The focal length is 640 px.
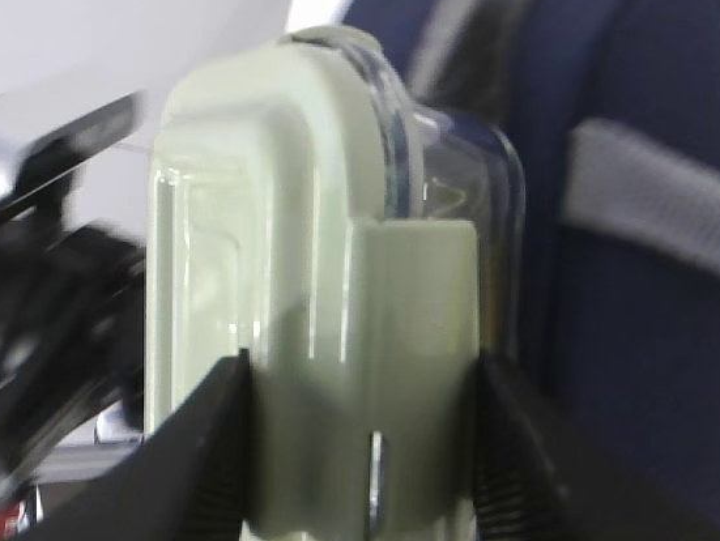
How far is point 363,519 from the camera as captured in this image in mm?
96

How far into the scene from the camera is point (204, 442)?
85 millimetres

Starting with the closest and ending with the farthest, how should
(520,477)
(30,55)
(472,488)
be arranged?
1. (520,477)
2. (472,488)
3. (30,55)

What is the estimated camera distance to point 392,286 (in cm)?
9.4

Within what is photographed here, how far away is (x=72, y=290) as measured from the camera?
24.3 cm

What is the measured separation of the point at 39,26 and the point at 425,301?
1.026 meters

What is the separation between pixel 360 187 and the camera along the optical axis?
0.095 metres

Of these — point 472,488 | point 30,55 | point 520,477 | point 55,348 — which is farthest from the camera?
point 30,55

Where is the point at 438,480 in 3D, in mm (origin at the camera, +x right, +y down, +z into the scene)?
(12, 32, 98)

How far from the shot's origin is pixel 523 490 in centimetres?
8.3

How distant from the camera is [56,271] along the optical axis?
0.805 feet

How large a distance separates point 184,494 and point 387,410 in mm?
32

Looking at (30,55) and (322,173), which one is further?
(30,55)

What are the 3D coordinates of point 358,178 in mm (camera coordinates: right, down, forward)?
(0, -14, 96)

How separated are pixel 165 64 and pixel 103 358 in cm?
88.8

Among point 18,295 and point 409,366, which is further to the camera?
point 18,295

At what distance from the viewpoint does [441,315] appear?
0.317ft

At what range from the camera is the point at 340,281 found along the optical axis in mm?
95

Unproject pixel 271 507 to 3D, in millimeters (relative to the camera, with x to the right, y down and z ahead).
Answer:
(-14, 38, 103)

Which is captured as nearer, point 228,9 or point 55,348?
point 55,348

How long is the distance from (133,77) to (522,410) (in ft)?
3.452

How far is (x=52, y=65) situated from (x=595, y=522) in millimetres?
1066
